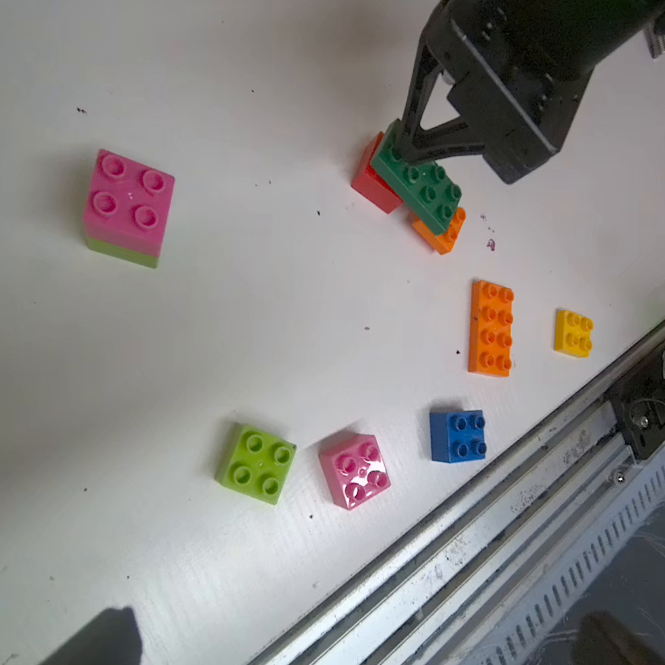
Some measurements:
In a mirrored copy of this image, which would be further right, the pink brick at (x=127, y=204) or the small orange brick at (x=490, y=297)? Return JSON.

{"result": "the pink brick"}

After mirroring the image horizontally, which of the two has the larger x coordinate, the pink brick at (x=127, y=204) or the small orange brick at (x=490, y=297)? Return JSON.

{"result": "the pink brick"}

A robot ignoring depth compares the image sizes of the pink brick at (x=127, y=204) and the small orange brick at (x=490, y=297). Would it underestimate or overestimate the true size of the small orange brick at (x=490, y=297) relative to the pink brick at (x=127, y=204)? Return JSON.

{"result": "underestimate"}

